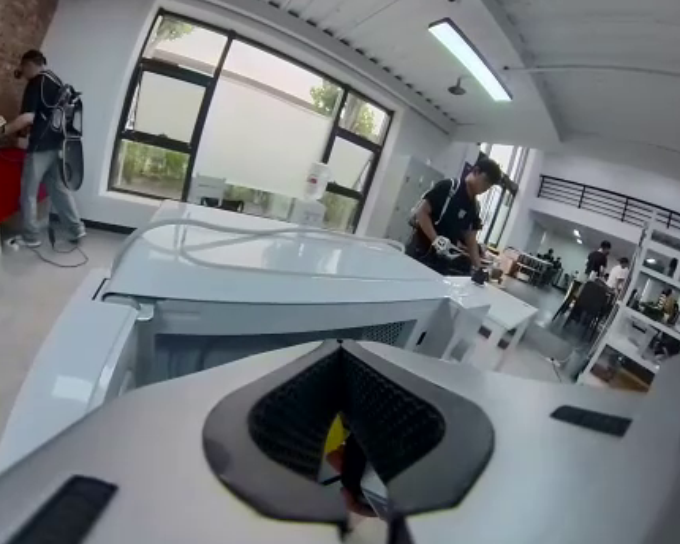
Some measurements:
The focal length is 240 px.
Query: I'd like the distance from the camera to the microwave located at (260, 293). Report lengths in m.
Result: It's roughly 0.19 m from the lens.
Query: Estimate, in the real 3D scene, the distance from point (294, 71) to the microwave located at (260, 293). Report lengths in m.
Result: roughly 3.47 m
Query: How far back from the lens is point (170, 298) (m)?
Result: The depth is 0.14 m.
